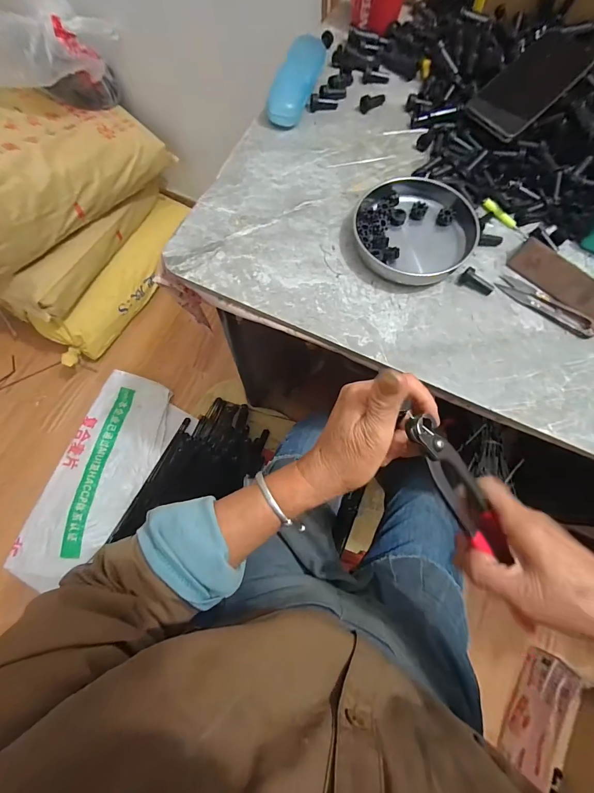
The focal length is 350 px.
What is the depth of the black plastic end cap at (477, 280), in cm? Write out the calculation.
Edge pixels: (461, 272), (487, 295)
Physical size ≈ 4.0 cm
Size in pixels = √((487 − 461)² + (295 − 272)²) = 35 px
Depth = focal length × physical size ÷ size in pixels = 350 × 4.0 ÷ 35 = 40.0 cm
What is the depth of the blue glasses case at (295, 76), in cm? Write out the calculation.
Edge pixels: (315, 36), (274, 126)
Physical size ≈ 13.6 cm
Size in pixels = √((315 − 274)² + (126 − 36)²) = 99 px
Depth = focal length × physical size ÷ size in pixels = 350 × 13.6 ÷ 99 = 48.1 cm
